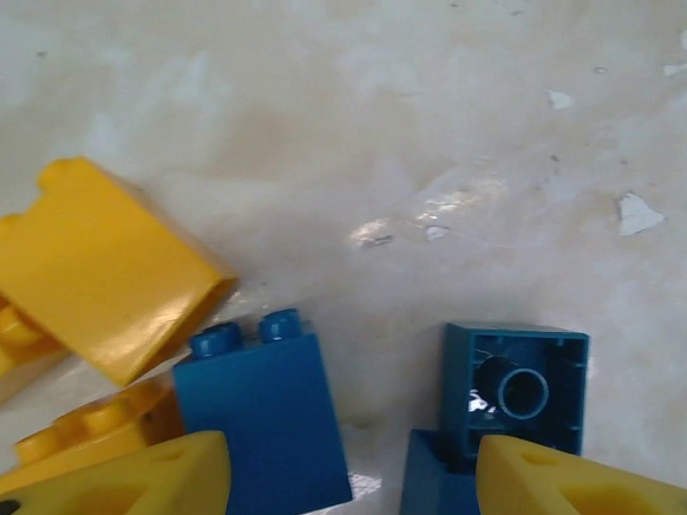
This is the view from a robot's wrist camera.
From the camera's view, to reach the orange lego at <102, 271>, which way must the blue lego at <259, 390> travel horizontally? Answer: Left.
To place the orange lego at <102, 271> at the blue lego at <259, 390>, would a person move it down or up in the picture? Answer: Down.
